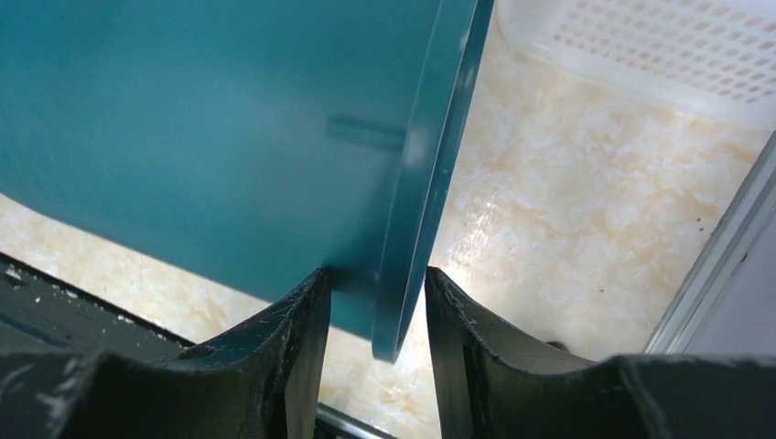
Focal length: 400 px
1. If the camera turned away from the smooth teal container near column 230, row 130 by mistake, from which edge of the view would the smooth teal container near column 230, row 130 leave, right or left?
(A) right
(B) left
(B)
2. Would it be wrong to say the part of the smooth teal container near column 230, row 130 is in the right half of the picture?
(A) no
(B) yes
(B)
